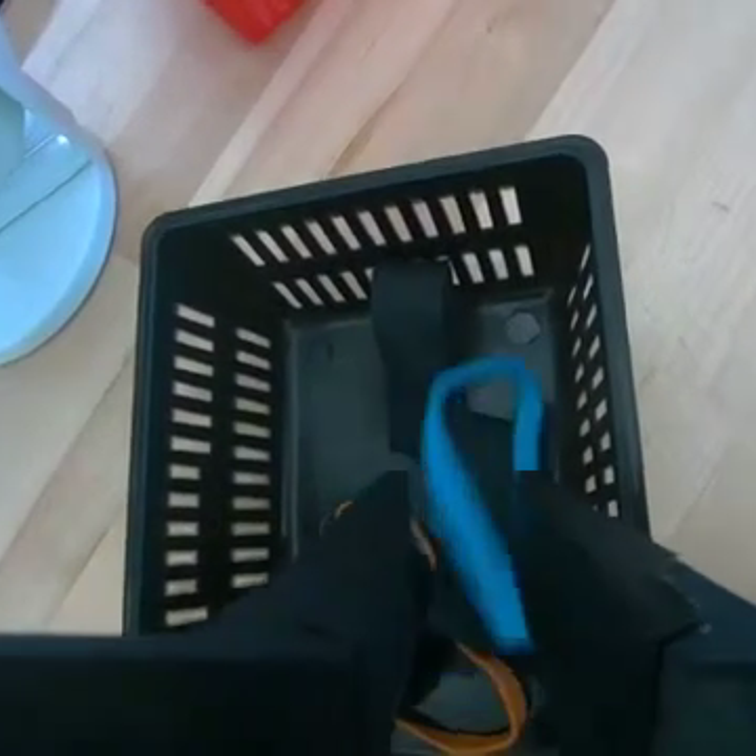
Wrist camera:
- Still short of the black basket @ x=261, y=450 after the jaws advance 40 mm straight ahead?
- Yes
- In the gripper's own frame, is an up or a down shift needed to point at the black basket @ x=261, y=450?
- The gripper should go down.
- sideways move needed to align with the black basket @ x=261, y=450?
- Close to 49 mm to the left.
